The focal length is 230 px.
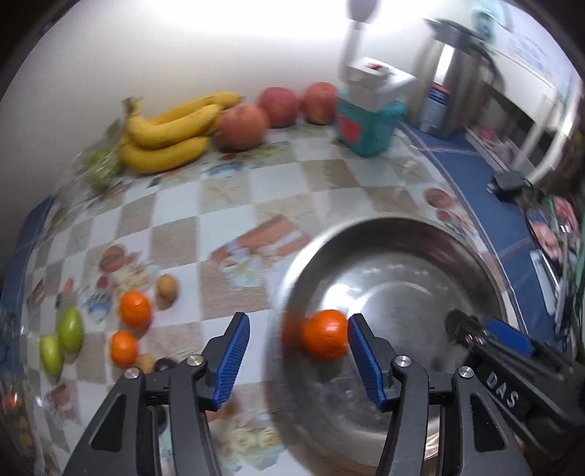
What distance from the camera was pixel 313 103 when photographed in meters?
0.303

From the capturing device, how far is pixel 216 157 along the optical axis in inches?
11.55

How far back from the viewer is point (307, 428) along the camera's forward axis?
11.9 cm

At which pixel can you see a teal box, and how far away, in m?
[369, 128], 0.250 m

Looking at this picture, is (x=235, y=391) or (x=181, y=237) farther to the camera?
(x=181, y=237)

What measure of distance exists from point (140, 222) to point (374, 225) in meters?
0.281

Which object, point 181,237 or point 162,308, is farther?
point 181,237

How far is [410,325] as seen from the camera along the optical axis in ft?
0.607

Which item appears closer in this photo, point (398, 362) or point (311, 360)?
point (398, 362)

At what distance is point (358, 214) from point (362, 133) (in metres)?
0.124

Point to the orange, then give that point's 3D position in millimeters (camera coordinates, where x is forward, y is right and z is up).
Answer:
(325, 338), at (150, 20, -57)

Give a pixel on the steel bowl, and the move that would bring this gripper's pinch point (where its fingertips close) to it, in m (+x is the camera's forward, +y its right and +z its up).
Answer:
(402, 223), offset (0.073, 0.106, 0.069)

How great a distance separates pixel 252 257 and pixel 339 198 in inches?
4.75

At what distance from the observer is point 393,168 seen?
28.5 cm

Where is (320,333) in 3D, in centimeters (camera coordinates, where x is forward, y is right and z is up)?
(15.3, 1.8, -5.4)

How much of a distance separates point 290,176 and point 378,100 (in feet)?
0.481

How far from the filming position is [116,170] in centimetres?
28.5

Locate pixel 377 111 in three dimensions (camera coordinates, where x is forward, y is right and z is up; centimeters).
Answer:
(21.4, 9.7, 17.5)

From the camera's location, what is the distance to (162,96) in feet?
0.918

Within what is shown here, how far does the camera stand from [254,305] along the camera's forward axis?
0.641 feet
